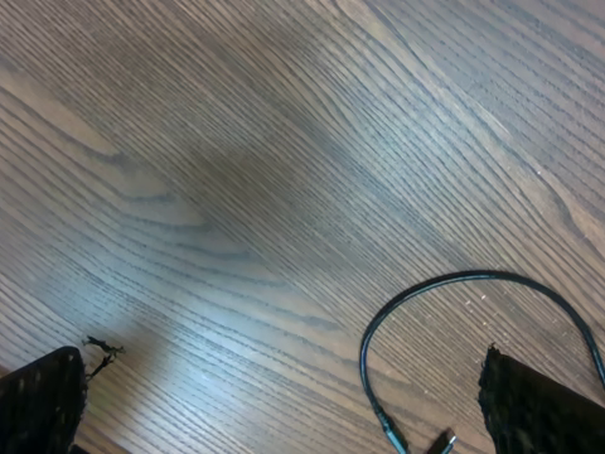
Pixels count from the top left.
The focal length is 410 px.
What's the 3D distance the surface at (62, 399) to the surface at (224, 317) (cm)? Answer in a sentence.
The actual distance between the surface at (62, 399) and the surface at (224, 317) is close to 19.9 cm.
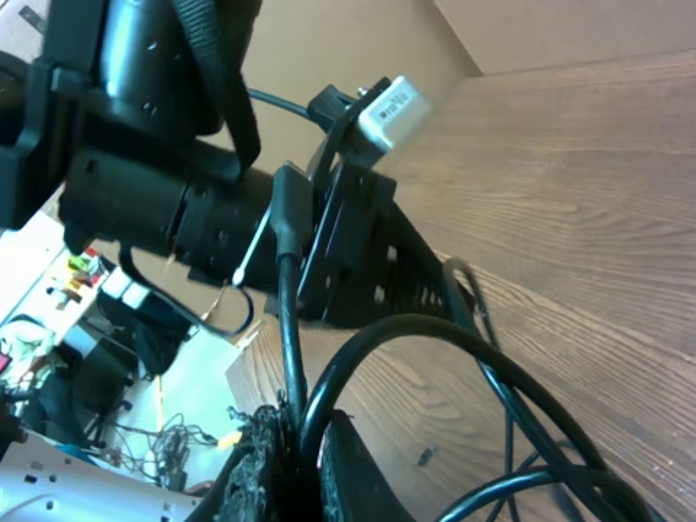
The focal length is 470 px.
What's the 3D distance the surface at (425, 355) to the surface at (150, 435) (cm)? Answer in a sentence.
The actual distance between the surface at (425, 355) and the surface at (150, 435) is close to 326.6 cm.
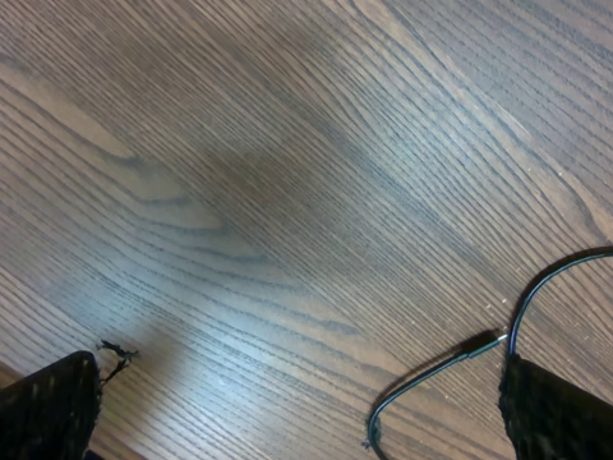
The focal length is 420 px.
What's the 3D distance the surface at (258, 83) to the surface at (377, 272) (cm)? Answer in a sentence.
The actual distance between the surface at (258, 83) and the surface at (377, 272) is close to 14.0 cm.
